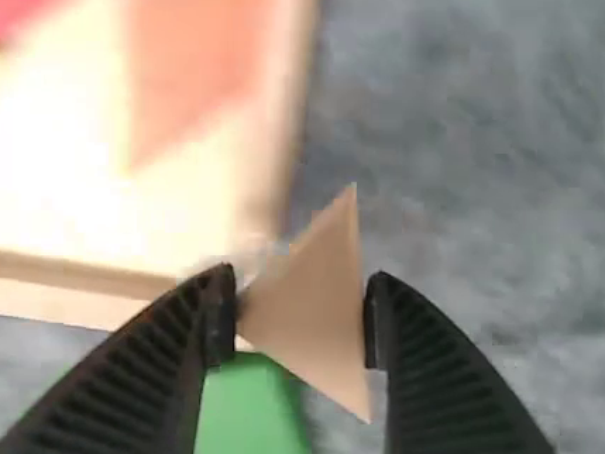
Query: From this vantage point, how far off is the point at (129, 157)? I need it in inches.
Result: Approx. 6 inches.
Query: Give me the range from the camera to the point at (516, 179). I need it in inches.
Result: Approx. 6 inches.
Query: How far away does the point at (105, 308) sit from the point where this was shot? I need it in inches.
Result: Approx. 6 inches.
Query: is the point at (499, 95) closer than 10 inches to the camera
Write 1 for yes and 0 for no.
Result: 1
